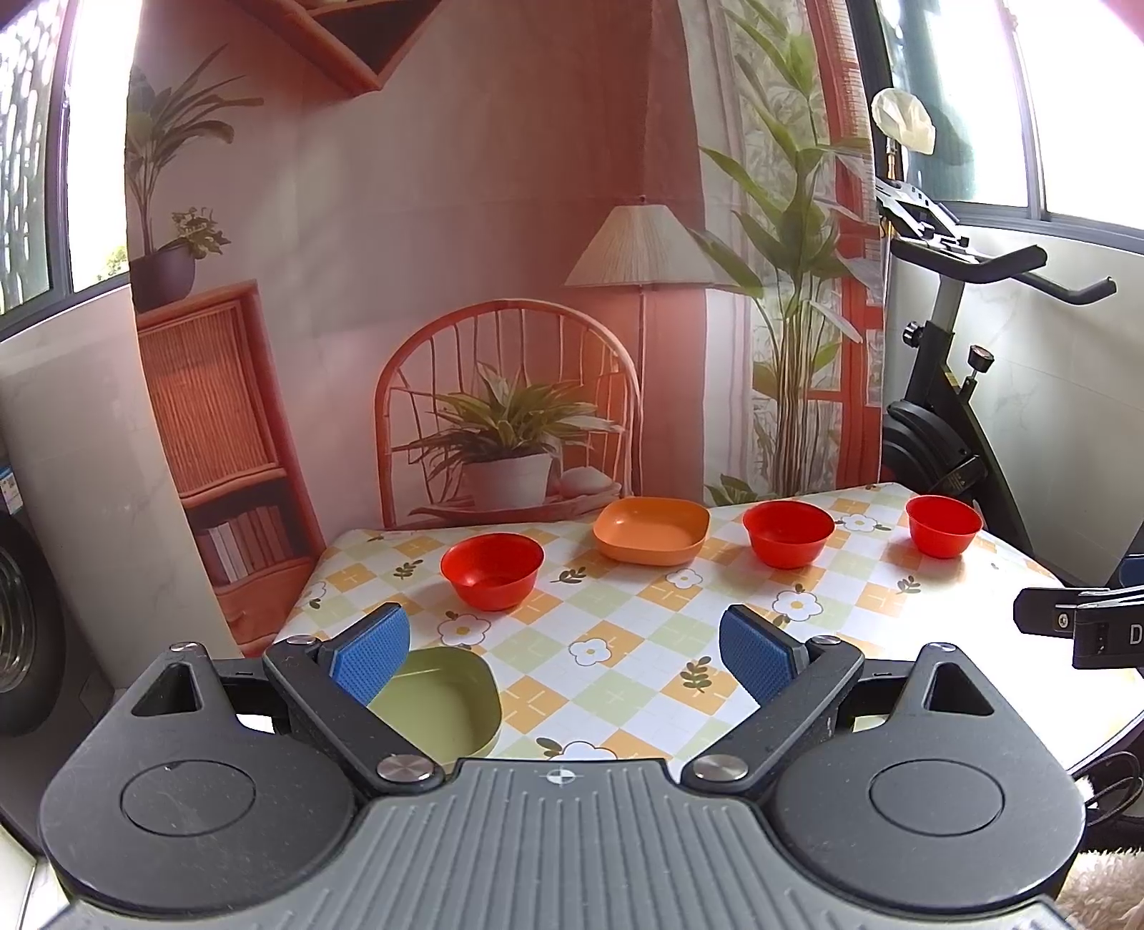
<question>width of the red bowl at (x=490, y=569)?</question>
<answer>11.1 centimeters</answer>
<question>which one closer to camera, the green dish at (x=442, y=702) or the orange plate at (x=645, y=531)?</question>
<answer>the green dish</answer>
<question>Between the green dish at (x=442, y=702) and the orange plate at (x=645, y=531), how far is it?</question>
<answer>37.8 centimeters</answer>
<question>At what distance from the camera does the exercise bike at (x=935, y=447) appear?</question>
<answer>88.0 centimeters</answer>
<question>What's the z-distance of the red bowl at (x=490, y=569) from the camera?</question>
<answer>64.7 centimeters</answer>
